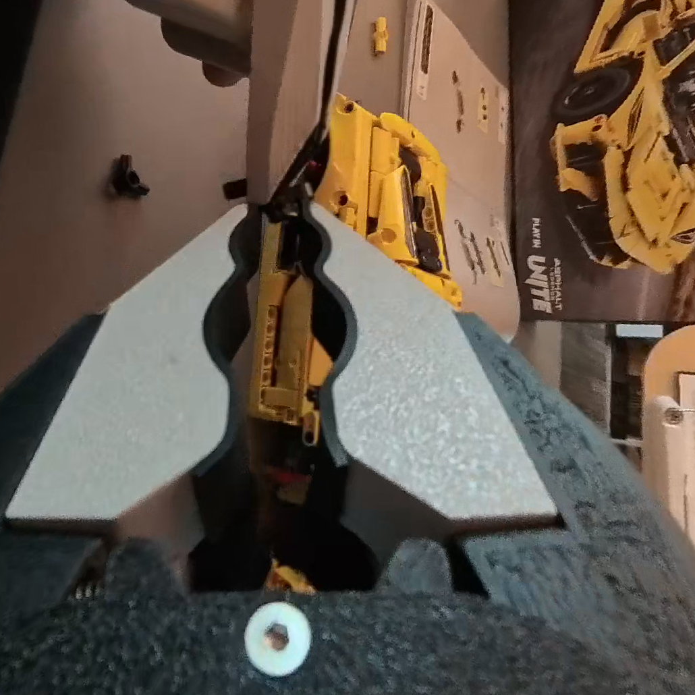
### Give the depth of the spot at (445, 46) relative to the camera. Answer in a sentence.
In this image, the depth of the spot at (445, 46) is roughly 42.2 cm.

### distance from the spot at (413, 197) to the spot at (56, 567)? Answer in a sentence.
The 3D distance between the spot at (413, 197) and the spot at (56, 567) comes to 28.1 cm.

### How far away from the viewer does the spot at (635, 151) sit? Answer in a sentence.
Measured from the camera, the spot at (635, 151) is 50.2 cm away.

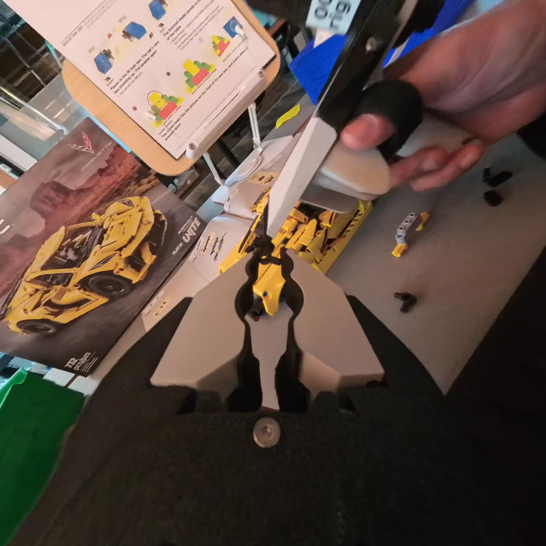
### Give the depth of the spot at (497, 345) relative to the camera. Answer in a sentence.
In this image, the depth of the spot at (497, 345) is roughly 12.5 cm.

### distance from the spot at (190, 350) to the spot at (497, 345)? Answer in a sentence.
The 3D distance between the spot at (190, 350) and the spot at (497, 345) comes to 15.8 cm.

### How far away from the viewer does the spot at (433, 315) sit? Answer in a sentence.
Measured from the camera, the spot at (433, 315) is 16.5 cm away.

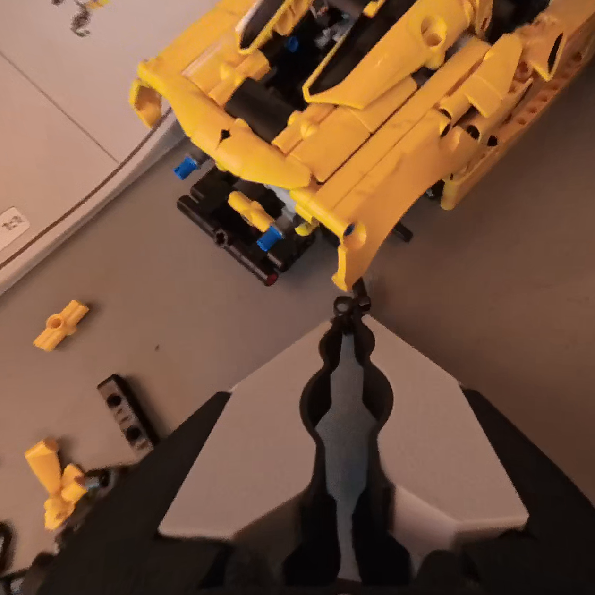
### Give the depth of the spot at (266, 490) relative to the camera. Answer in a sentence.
In this image, the depth of the spot at (266, 490) is roughly 6.8 cm.

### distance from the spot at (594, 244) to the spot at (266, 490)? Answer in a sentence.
The 3D distance between the spot at (594, 244) and the spot at (266, 490) comes to 16.7 cm.

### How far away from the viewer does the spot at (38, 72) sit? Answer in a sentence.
Measured from the camera, the spot at (38, 72) is 23.9 cm away.

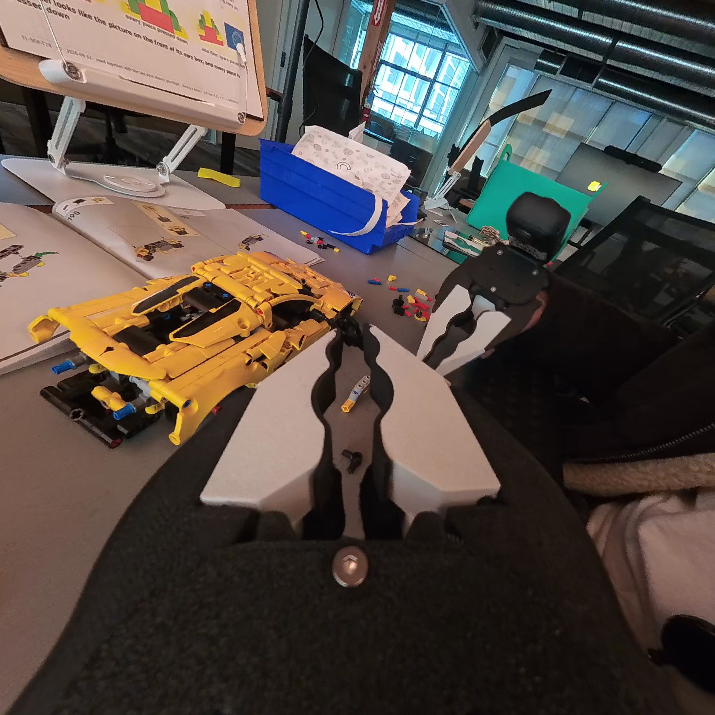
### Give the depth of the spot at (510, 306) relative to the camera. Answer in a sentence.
In this image, the depth of the spot at (510, 306) is roughly 30.0 cm.

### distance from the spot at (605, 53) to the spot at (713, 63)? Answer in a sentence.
The 3D distance between the spot at (605, 53) and the spot at (713, 63) comes to 119.8 cm.

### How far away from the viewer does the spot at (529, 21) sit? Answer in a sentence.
Measured from the camera, the spot at (529, 21) is 430.6 cm away.

